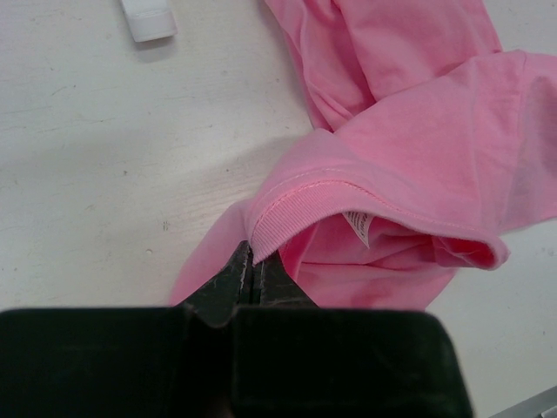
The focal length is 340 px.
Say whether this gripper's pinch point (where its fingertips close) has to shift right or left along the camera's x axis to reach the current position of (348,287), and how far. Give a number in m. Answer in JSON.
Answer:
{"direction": "right", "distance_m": 0.058}

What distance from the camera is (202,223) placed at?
0.236 m

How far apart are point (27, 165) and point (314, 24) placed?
8.94 inches

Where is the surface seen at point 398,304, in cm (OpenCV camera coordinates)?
(8.9, 6.5, 24.1)

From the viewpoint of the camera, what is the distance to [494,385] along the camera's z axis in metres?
0.262

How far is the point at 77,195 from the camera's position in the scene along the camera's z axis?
22.2cm

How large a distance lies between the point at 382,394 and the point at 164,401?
0.073ft

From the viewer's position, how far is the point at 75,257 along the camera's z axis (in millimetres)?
217

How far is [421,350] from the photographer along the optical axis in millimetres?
32

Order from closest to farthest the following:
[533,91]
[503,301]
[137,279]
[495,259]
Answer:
[495,259], [137,279], [533,91], [503,301]

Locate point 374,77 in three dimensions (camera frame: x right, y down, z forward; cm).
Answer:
(7.6, -9.9, 25.1)

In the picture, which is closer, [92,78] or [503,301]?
[92,78]

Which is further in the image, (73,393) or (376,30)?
(376,30)

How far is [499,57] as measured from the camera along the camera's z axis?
252 mm

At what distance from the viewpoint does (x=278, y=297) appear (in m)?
0.087

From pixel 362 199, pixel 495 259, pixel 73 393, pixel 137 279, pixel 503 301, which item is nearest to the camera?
pixel 73 393

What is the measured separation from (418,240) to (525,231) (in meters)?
0.131

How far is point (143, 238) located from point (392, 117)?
0.185m

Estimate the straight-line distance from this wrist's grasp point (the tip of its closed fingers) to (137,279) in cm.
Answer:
11.3

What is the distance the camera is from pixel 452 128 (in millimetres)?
231

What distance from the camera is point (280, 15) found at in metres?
0.250

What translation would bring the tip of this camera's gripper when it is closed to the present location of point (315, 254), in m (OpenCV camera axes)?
(0.034, 0.011, 0.075)

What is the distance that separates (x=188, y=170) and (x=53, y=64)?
0.116 meters

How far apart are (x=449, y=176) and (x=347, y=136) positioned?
0.074 metres

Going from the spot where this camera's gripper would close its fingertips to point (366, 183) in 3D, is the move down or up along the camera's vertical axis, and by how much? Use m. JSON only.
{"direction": "up", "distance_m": 0.030}

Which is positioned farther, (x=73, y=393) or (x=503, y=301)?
(x=503, y=301)

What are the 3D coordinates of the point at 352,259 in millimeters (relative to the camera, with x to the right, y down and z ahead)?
(54, 31, 229)
